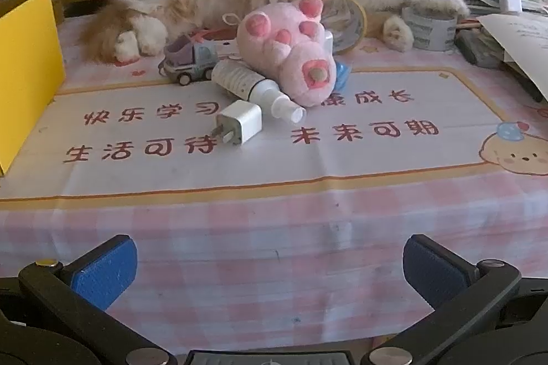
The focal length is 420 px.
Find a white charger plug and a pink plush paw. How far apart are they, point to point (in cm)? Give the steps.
White charger plug: pixel (239, 122), depth ~ 32.4 cm
Pink plush paw: pixel (283, 51), depth ~ 35.7 cm
Gap across the image ~ 7.3 cm
Depth gap = 35.7 - 32.4 = 3.3 cm
Distance = sqrt(gap across the image**2 + depth gap**2) = sqrt(7.3**2 + 3.3**2) = 8.0 cm
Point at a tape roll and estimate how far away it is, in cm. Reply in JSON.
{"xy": [347, 16], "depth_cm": 48.8}
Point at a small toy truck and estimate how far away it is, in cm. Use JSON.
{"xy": [190, 60], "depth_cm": 43.1}
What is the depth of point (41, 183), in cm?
29.6
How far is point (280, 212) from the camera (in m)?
0.27
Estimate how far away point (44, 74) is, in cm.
40.4
